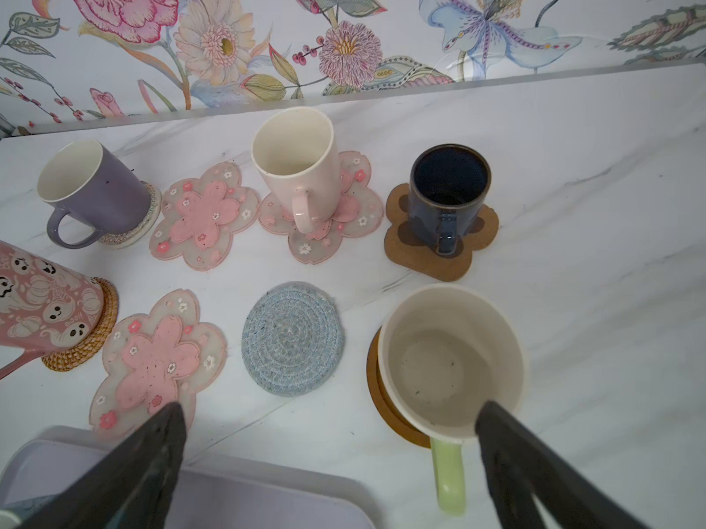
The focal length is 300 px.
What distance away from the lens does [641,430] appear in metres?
0.253

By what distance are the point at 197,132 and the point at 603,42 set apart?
57.0cm

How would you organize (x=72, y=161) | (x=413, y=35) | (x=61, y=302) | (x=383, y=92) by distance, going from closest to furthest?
(x=61, y=302) < (x=72, y=161) < (x=413, y=35) < (x=383, y=92)

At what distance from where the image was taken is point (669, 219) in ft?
1.010

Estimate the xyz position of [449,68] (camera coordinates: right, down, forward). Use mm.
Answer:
(137, -264, 426)

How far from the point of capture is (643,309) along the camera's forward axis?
0.927 ft

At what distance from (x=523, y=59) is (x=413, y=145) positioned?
0.199 m

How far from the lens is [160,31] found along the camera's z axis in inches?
15.28

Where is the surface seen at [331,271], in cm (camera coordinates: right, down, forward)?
(-2.6, 0.7, 33.0)

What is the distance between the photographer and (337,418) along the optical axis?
0.909 feet

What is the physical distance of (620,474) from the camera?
24.4cm

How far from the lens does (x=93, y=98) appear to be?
48.4cm

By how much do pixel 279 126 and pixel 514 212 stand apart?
26.0 cm

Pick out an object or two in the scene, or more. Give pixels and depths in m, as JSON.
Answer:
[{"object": "light green mug", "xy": [449, 362], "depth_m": 0.269}]

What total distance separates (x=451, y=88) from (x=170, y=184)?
16.60 inches

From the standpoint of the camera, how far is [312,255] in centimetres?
33.8

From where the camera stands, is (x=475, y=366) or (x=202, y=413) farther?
(x=202, y=413)

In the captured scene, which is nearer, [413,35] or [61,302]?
[61,302]
